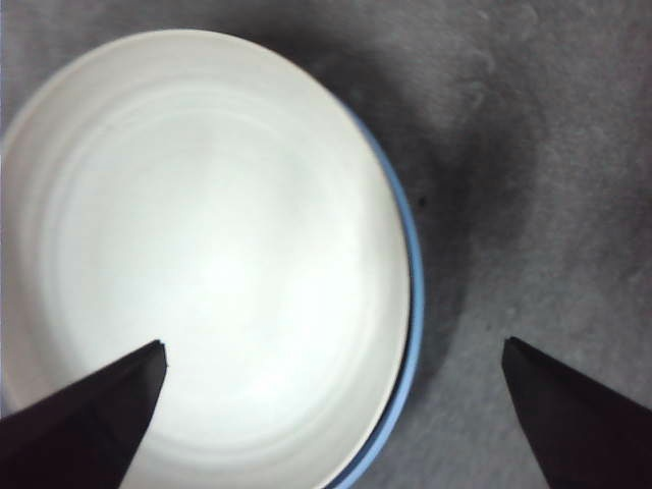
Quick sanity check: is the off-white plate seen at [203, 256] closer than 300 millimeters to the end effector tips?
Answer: Yes
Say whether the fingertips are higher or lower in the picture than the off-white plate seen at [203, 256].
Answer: Lower
